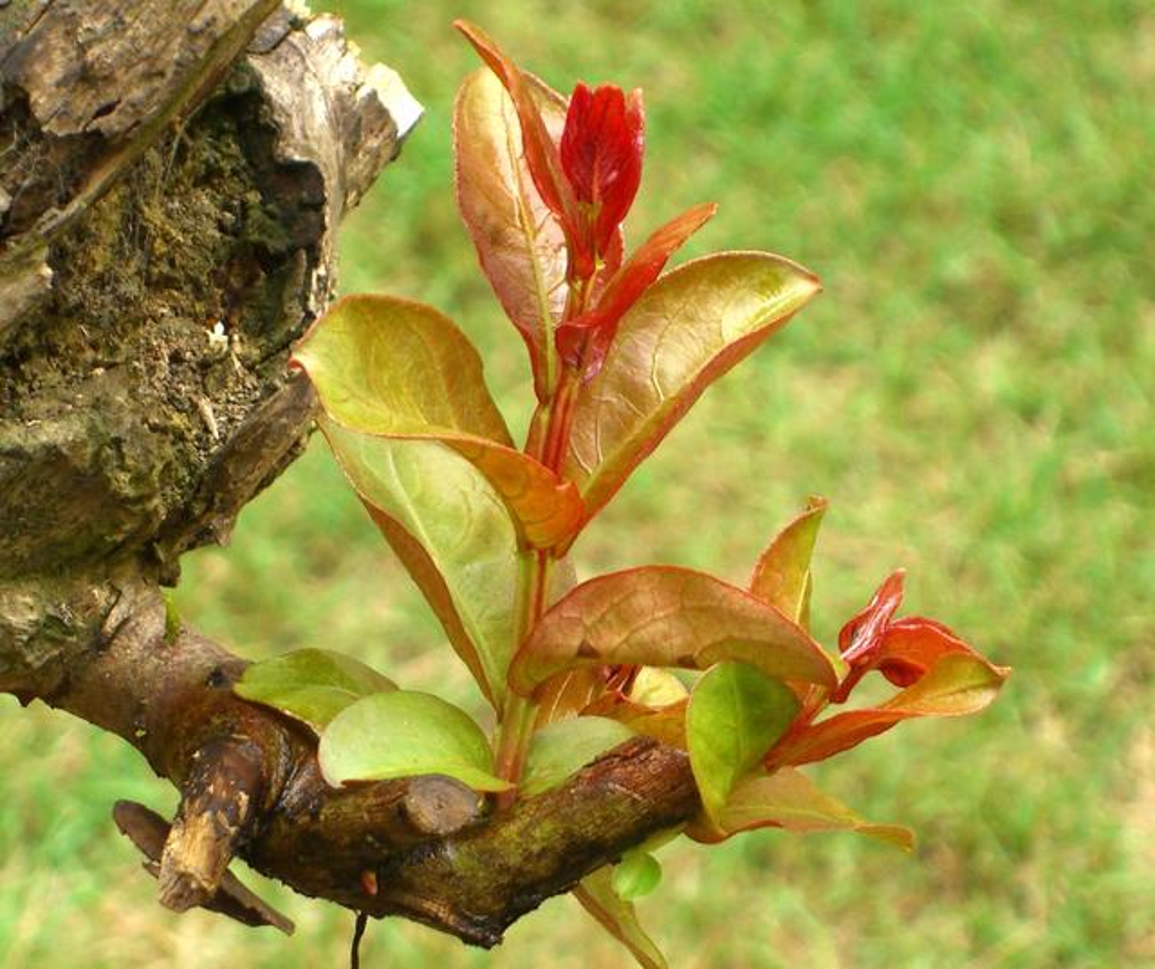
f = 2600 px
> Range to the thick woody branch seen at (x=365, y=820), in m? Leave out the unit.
0.294
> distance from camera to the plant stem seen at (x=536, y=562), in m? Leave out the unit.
0.290
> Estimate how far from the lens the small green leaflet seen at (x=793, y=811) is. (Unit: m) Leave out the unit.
0.281
